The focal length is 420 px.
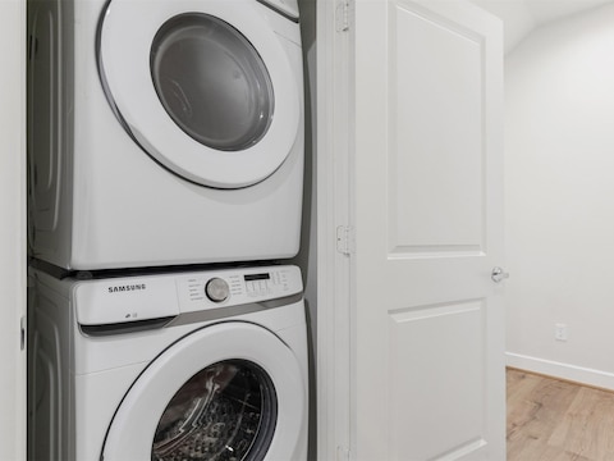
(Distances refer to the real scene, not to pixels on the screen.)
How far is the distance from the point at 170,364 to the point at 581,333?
9.02 feet

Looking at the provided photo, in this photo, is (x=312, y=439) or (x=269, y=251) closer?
(x=269, y=251)

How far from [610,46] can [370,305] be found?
257cm

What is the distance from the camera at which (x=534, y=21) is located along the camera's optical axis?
2.82m

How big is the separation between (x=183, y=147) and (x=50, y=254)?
0.41 meters

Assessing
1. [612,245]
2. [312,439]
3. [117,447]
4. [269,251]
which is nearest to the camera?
[117,447]

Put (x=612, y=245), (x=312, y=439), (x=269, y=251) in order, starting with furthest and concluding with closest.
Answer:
1. (x=612, y=245)
2. (x=312, y=439)
3. (x=269, y=251)

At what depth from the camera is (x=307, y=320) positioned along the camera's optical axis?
1453mm

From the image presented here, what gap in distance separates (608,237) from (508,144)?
0.94 metres

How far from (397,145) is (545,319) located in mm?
2205

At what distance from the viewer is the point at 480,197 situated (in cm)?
163

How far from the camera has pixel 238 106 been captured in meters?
1.17

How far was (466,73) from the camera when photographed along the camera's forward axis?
1.58 metres

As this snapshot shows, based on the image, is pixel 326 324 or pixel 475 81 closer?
pixel 326 324

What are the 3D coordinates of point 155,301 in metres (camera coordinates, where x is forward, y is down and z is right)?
(0.98, 0.16, -0.34)

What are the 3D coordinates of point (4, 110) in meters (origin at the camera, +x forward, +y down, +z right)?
(0.67, -0.18, -0.46)

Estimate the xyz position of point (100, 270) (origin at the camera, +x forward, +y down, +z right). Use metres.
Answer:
(1.01, 0.09, -0.48)

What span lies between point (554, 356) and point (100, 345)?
292 cm

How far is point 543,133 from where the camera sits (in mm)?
2852

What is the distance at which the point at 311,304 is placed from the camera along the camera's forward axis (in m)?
1.44

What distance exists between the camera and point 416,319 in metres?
1.42

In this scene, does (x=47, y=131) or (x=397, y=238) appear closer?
(x=47, y=131)

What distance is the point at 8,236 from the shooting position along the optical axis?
0.68 m
